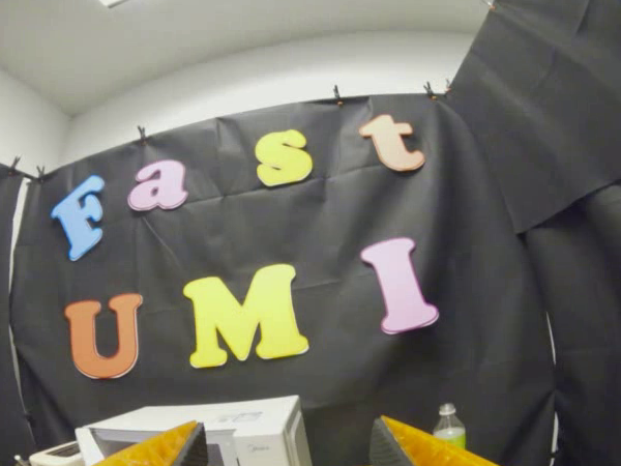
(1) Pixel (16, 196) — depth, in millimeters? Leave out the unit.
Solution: 1002
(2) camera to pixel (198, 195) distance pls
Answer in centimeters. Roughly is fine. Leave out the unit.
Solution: 110
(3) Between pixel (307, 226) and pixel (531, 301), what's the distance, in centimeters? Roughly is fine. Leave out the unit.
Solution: 76
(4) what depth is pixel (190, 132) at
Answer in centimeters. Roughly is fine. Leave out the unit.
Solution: 121
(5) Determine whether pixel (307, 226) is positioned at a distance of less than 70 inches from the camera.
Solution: yes
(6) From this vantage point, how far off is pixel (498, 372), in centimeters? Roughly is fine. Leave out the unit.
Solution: 78
